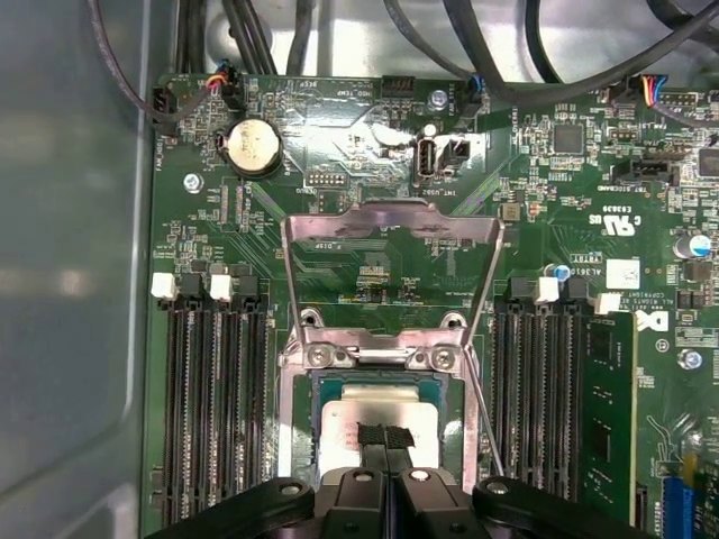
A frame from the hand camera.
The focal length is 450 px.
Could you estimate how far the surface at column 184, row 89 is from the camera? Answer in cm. Somewhere near 17.5 centimeters.
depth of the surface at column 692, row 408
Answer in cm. Around 17.2 centimeters.
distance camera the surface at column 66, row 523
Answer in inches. Roughly 5.2 inches.
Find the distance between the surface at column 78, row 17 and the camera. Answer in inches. Maybe 5.1 inches.
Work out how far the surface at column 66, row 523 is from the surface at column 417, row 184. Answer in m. It comes to 0.162 meters.
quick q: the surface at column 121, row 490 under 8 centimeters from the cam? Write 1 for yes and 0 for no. 0
